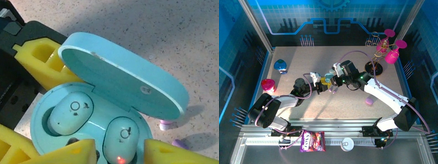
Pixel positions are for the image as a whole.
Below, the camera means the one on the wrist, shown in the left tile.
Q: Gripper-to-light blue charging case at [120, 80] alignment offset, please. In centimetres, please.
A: 0.1 cm to the right / 2.4 cm up.
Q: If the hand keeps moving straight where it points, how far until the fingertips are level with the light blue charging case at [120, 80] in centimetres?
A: Around 1.9 cm.
